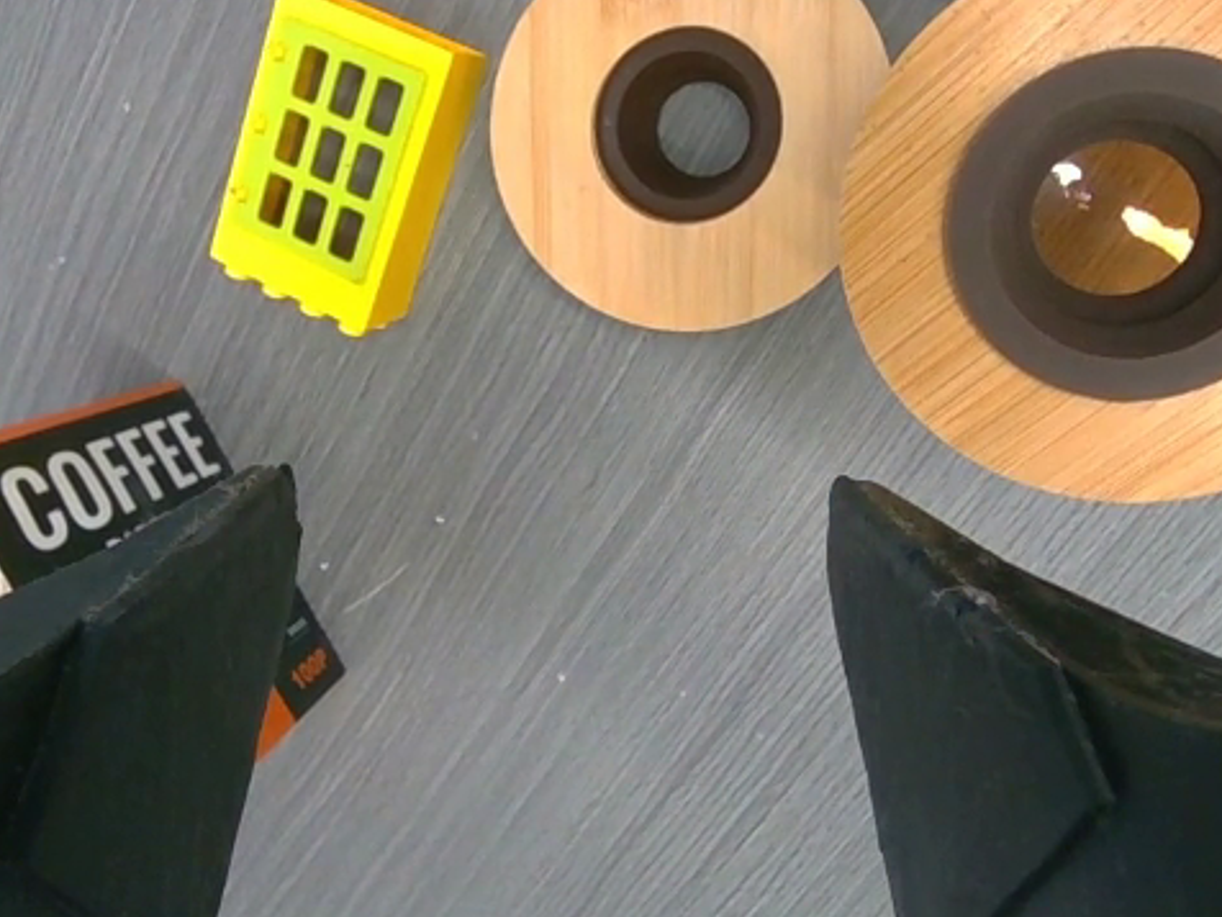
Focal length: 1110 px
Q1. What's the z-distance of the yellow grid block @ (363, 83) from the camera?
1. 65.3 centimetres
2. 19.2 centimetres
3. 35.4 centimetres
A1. 3

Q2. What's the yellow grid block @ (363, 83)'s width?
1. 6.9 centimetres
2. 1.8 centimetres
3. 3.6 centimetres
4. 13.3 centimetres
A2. 1

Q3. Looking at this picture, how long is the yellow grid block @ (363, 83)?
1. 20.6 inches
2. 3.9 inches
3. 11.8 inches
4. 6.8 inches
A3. 2

